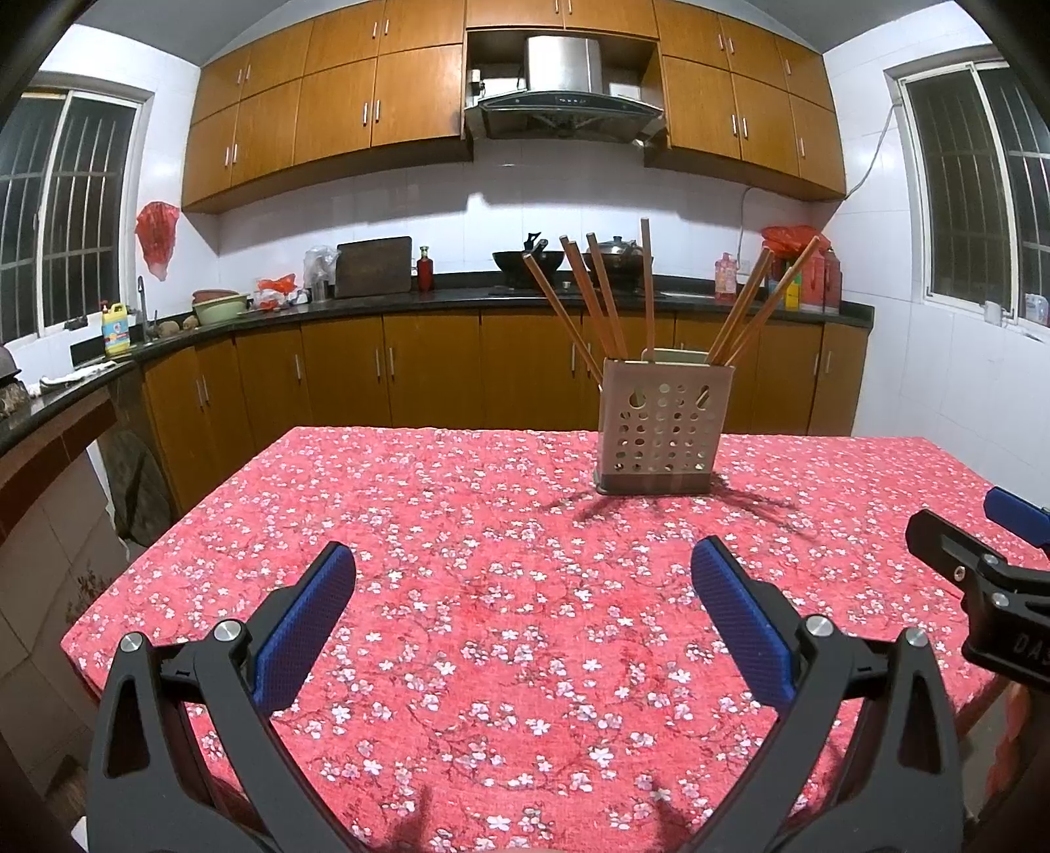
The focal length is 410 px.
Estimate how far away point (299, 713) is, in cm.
16.5
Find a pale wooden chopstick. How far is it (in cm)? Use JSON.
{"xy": [570, 247], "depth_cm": 29.6}
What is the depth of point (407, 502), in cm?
40.1
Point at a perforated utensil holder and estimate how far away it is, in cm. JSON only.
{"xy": [661, 416], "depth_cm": 38.5}
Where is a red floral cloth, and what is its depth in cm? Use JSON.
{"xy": [523, 676], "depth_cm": 21.0}
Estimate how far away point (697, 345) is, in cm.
151.4
